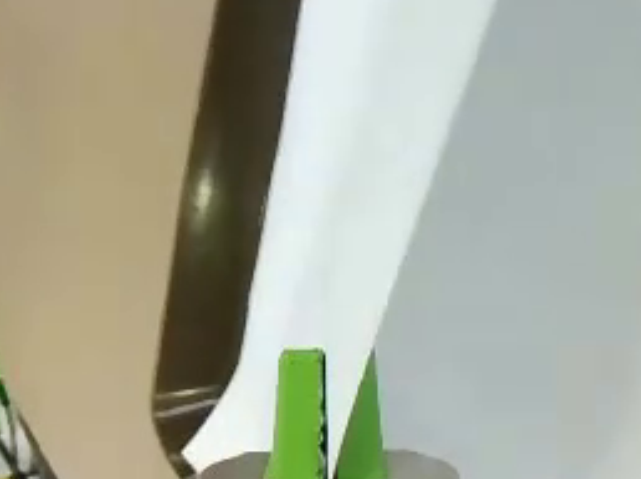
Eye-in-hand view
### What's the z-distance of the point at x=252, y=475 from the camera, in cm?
12.0

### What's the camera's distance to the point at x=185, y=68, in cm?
37.7

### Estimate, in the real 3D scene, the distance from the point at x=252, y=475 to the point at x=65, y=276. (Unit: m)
0.415

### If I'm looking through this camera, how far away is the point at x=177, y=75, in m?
0.383

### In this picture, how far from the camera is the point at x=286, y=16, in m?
0.296

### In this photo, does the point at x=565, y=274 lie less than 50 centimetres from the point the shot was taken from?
yes

